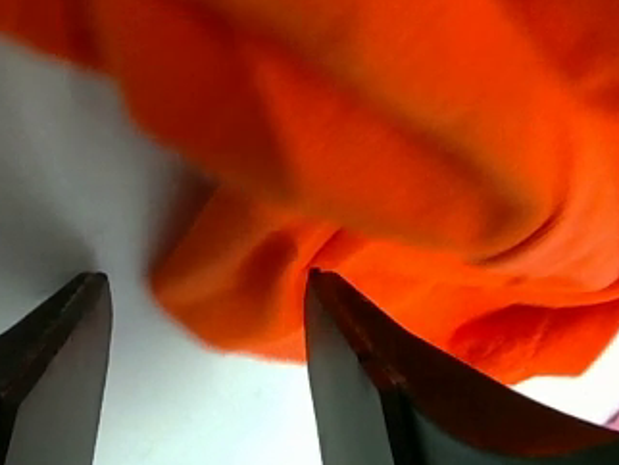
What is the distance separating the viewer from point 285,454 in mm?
251

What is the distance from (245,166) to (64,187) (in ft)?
0.12

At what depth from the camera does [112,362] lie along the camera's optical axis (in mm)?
164

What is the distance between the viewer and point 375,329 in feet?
0.36

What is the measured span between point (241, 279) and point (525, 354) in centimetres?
10.3

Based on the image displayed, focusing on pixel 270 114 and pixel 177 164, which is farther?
pixel 177 164

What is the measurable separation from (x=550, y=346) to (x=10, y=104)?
16.5 centimetres

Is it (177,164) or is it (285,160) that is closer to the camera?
(285,160)

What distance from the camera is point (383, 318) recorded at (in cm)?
11.7

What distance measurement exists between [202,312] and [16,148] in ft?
0.19

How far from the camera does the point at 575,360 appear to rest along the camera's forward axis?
224 mm

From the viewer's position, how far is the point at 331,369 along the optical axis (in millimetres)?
121

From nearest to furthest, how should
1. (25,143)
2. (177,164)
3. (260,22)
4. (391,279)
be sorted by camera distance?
(260,22)
(25,143)
(177,164)
(391,279)

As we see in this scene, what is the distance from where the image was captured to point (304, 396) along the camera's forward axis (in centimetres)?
23.1

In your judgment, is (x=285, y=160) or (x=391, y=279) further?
(x=391, y=279)

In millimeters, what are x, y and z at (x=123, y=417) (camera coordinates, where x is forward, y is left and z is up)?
(182, 45, -45)

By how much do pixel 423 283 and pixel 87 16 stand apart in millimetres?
103

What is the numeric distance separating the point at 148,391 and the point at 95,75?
93mm

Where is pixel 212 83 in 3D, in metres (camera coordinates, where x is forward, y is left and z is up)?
(0.097, 0.013, 0.019)

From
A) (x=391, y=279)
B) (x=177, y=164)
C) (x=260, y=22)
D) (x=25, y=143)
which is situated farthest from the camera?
(x=391, y=279)

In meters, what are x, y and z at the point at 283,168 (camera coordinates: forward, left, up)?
(0.103, 0.004, 0.009)

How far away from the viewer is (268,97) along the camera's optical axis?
9.7 cm

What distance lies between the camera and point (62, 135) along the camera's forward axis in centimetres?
11.5
